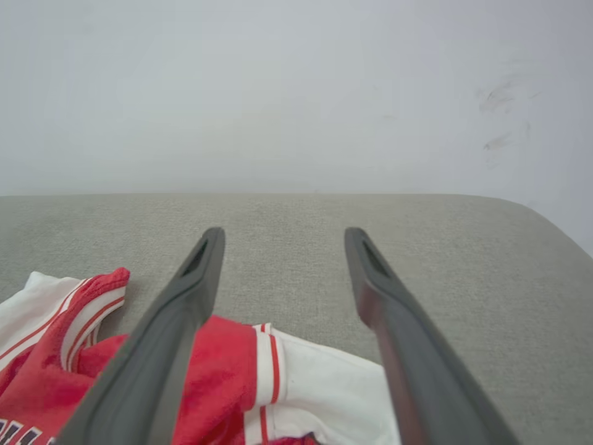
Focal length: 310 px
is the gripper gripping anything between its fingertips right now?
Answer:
no, the fingertips are open with nothing between them.
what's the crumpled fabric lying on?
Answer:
it's lying on a flat grey surface.
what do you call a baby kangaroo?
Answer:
a joey
Is the surface at (71, 40) in front of the surface at (58, 281), as seen from the camera? Yes or no?
Answer:
No.
please estimate depth for the garment seen at (231, 382)
(Unit: cm)
Answer:
Seen from the camera, the garment seen at (231, 382) lies at a depth of 16.9 centimetres.
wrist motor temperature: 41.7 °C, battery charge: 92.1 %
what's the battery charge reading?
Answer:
the battery charge is 92.1 %.
Depth estimate for the surface at (383, 324), please. (Unit: cm)
Answer:
The scene depth at the surface at (383, 324) is 7.8 centimetres.
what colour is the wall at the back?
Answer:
the wall is a pale greyish white.
Estimate the camera's range to the surface at (240, 282). (Unit: cm)
Answer:
The scene depth at the surface at (240, 282) is 30.3 centimetres.
